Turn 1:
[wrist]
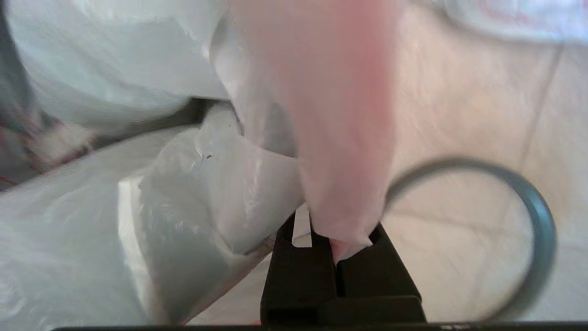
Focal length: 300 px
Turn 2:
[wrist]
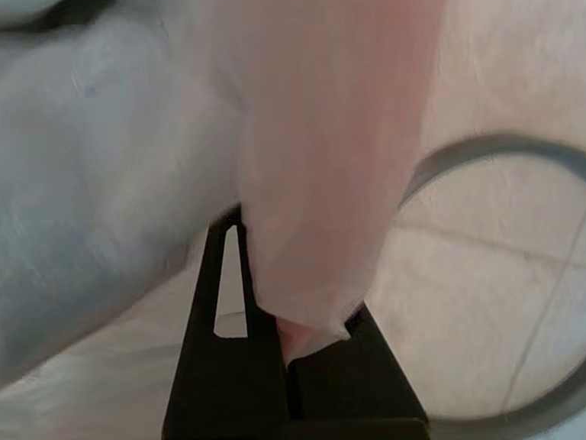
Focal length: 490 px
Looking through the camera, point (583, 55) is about thirty-eight centimetres away.
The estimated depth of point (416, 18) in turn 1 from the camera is thirty-three centimetres.
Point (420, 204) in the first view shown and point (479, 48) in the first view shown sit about twenty centimetres from each other.
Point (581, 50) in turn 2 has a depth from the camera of thirty-seven centimetres.
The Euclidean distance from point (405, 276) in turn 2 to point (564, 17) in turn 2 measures twenty-one centimetres.
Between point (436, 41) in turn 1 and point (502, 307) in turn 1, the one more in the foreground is point (436, 41) in turn 1.
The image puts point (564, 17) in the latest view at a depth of thirty-seven centimetres.
